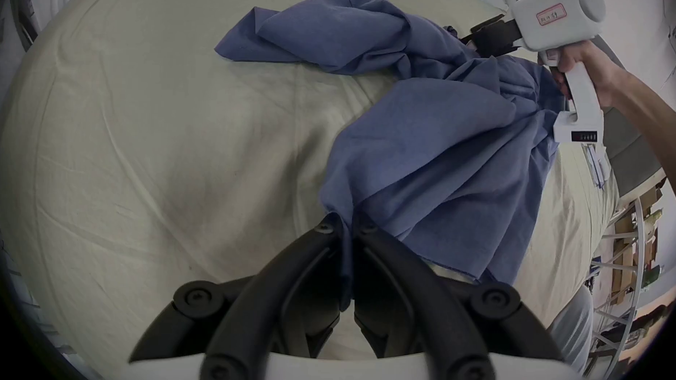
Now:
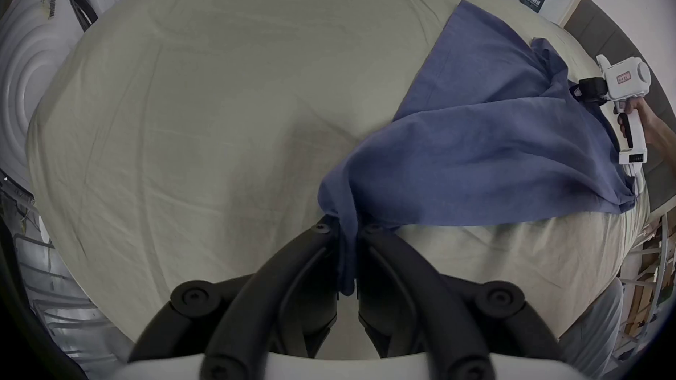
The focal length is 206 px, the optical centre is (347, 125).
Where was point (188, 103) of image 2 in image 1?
[57, 129]
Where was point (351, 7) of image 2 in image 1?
[200, 4]
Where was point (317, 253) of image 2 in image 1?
on the gripper
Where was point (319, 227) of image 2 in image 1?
on the gripper
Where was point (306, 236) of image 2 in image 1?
on the gripper
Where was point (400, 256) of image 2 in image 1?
on the gripper
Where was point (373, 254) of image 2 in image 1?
on the gripper
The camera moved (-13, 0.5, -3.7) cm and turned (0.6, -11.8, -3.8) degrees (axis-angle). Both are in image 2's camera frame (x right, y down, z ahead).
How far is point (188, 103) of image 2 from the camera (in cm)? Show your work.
Same point in image 1: (57, 129)
Lens distortion: too large to triangulate
Depth ~ 14.6 cm
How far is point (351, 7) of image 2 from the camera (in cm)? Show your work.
Same point in image 1: (200, 4)
Lens distortion: too large to triangulate
Depth ~ 24.7 cm
